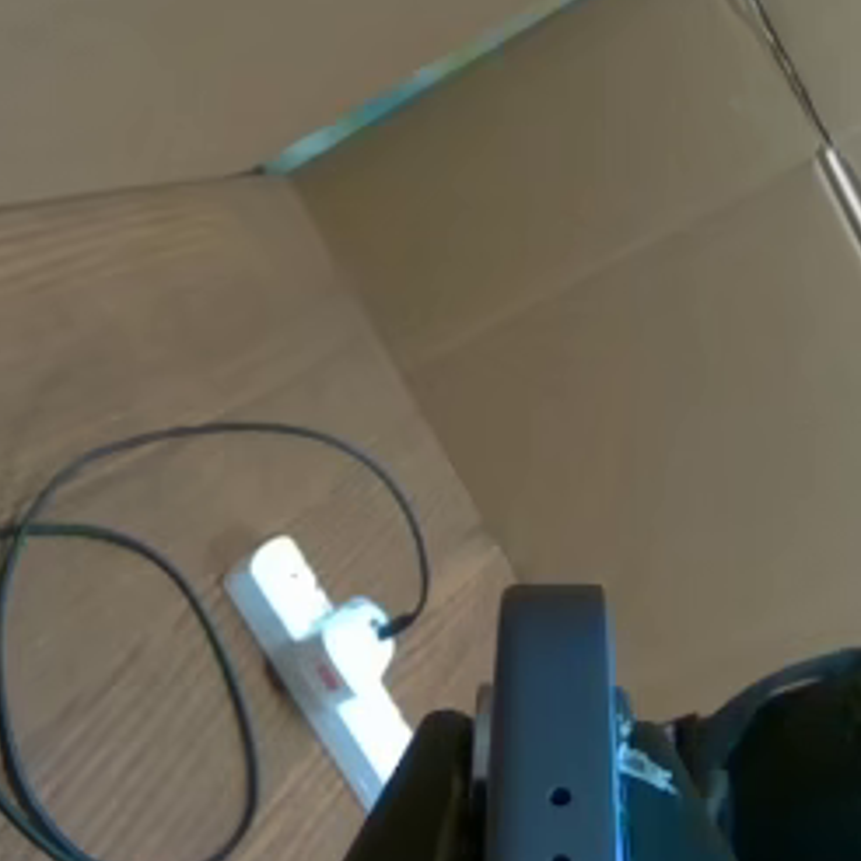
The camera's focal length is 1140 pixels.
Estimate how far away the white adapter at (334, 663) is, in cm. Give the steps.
Physical size ≈ 6.4 cm
Edges: (292, 691), (380, 634)
Apparent size = √((380 − 292)² + (691 − 634)²) = 105 px
Depth = focal length × physical size / apparent size = 1140 × 6.4 / 105 = 69.5 cm
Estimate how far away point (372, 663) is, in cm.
70.1
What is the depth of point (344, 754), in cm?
70.9
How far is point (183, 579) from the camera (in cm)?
66.6
